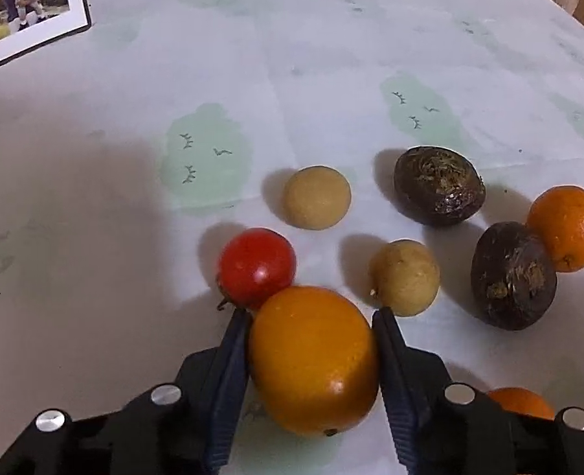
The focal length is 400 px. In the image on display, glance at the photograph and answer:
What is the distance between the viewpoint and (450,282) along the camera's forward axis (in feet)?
0.50

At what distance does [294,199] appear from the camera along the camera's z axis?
149 mm

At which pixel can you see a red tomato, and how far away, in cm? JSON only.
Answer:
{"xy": [257, 267], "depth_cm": 12.5}

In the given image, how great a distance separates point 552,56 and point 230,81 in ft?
1.00

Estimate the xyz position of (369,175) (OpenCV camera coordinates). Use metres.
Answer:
(0.036, -0.029, 0.180)

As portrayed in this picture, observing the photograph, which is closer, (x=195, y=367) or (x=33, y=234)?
(x=195, y=367)

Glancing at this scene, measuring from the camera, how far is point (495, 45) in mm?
279

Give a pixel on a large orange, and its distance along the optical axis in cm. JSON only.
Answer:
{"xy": [314, 360], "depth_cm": 9.6}

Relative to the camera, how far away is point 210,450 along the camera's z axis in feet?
0.23

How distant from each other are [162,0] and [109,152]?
0.589ft

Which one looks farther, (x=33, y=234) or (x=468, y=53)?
(x=468, y=53)

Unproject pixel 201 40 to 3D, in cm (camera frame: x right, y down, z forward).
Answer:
(-6.2, -13.0, 23.7)

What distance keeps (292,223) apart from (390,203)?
45mm

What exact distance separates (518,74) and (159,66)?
0.867 ft

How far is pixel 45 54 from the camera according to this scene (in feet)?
0.74

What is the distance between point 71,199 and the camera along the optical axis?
15.9cm

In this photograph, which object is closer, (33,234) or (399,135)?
(33,234)

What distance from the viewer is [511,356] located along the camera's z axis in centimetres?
13.3

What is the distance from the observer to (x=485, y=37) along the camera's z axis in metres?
0.28
